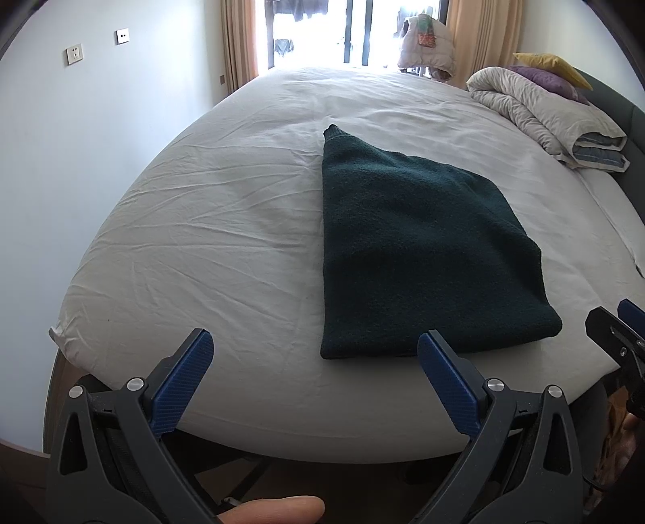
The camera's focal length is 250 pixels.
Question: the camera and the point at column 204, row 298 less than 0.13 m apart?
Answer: nope

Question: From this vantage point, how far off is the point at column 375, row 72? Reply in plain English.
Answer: 1.006 m, roughly.

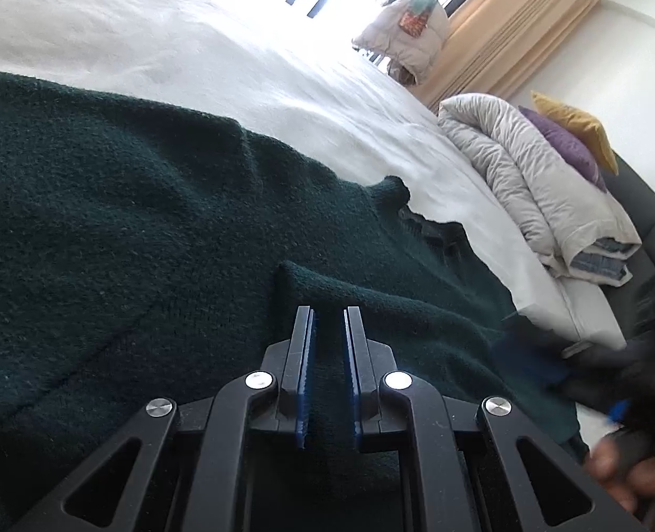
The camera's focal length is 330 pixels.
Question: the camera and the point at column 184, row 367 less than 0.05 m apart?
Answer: nope

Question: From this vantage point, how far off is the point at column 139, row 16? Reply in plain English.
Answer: 0.190 m, roughly.

